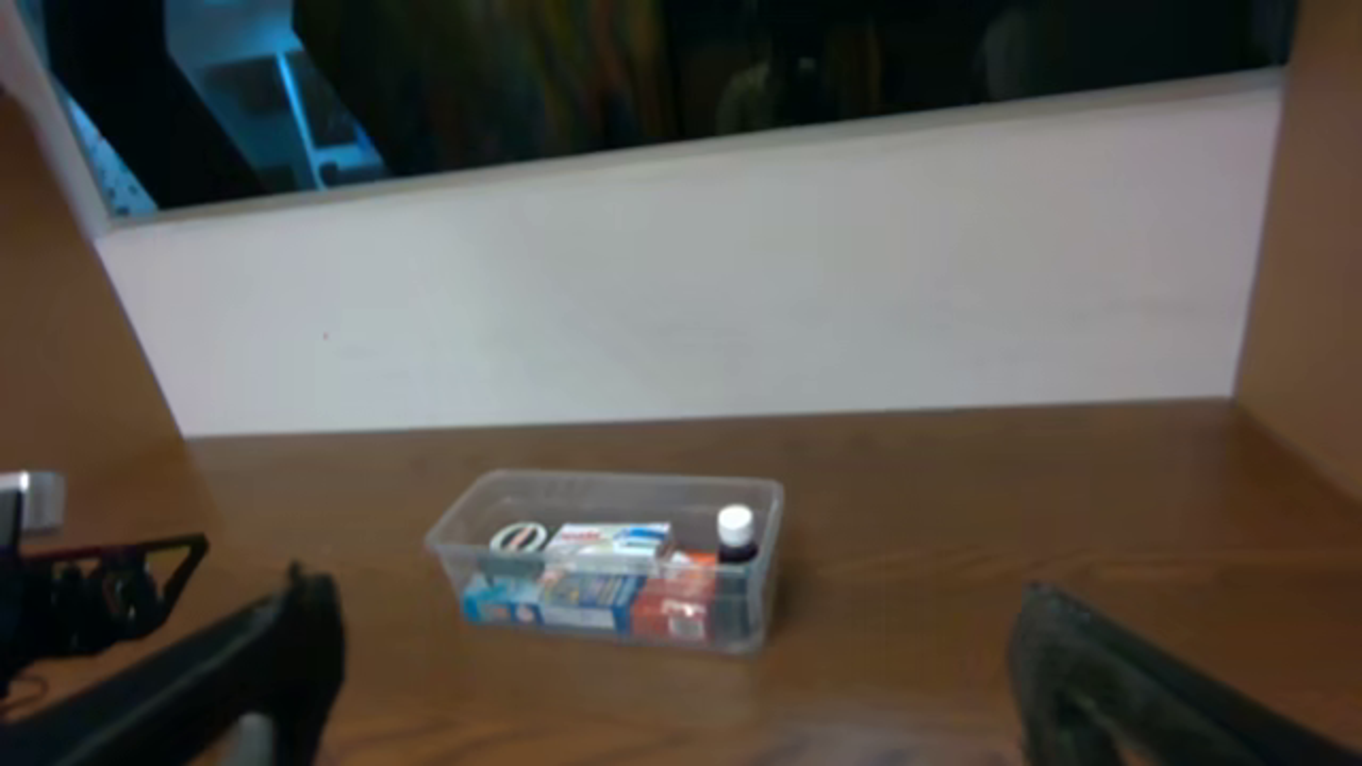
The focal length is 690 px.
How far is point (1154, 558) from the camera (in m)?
0.62
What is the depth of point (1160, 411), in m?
0.84
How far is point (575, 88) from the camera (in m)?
0.90
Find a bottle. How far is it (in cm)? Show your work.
Location: (735, 518)
Endpoints: (733, 642), (738, 506)
Apparent span = √((738 − 733)² + (642 − 506)²) = 136 px
Physical span ≈ 11.5 cm
Depth = focal length × physical span / apparent span = 690 × 11.5 / 136 = 58.3 cm
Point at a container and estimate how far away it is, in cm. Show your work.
Location: (688, 603)
Endpoints: (430, 552), (774, 567)
Apparent span = √((774 − 430)² + (567 − 552)²) = 344 px
Physical span ≈ 30.9 cm
Depth = focal length × physical span / apparent span = 690 × 30.9 / 344 = 62.0 cm
